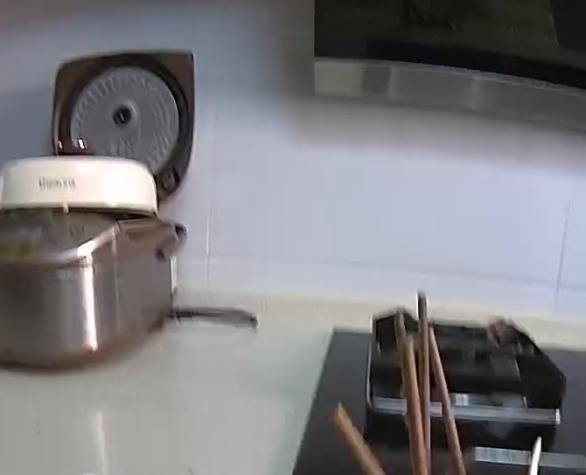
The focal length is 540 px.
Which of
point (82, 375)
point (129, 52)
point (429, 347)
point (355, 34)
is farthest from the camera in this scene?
point (129, 52)

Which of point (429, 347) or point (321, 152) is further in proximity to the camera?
point (321, 152)

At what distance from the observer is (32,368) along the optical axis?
1.976 ft

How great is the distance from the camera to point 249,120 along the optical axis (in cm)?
89.7

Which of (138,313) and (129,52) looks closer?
(138,313)

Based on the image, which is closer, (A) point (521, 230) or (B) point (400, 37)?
(B) point (400, 37)

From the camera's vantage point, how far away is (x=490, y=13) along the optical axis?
67.3 cm

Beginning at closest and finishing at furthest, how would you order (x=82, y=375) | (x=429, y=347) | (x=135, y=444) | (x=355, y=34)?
(x=429, y=347) → (x=135, y=444) → (x=82, y=375) → (x=355, y=34)

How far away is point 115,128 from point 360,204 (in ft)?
1.405

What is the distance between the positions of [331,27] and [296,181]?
27.1 cm

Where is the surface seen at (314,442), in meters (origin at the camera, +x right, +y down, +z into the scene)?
(0.017, 0.178, 0.446)

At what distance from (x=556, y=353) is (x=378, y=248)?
1.104ft

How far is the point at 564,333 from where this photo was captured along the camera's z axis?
821mm

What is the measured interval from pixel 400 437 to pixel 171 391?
0.836 ft

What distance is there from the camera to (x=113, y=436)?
1.484 ft

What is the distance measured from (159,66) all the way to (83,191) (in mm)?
322

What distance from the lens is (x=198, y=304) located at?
2.989ft

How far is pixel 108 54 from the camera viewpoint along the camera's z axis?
82.9 centimetres

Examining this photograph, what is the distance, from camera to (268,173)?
902 millimetres

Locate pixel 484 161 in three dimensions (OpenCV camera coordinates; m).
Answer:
(0.310, -0.132, 0.848)

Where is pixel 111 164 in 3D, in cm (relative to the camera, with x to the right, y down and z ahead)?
(-21.7, -9.2, 62.1)

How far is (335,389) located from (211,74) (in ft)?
1.924

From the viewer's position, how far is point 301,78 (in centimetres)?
87.7
